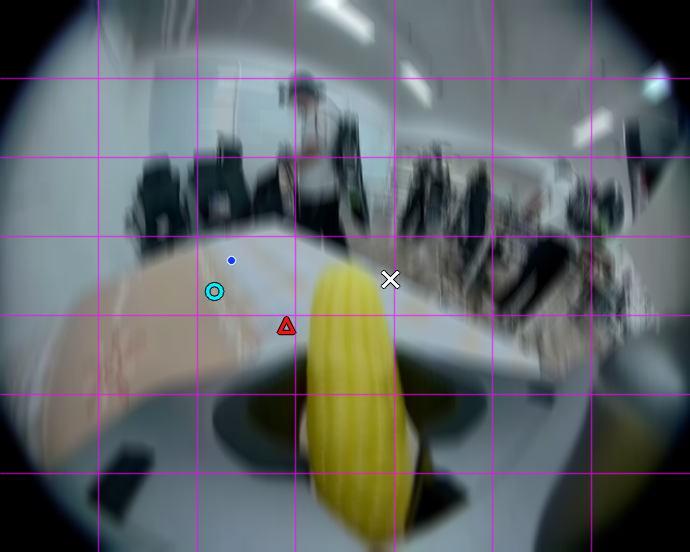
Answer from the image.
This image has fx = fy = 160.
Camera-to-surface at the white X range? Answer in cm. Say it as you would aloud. Twenty-four centimetres.
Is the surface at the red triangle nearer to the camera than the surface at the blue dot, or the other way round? The surface at the red triangle.
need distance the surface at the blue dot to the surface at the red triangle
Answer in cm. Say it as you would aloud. Eighteen centimetres.
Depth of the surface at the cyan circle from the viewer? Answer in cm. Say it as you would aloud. Nineteen centimetres.
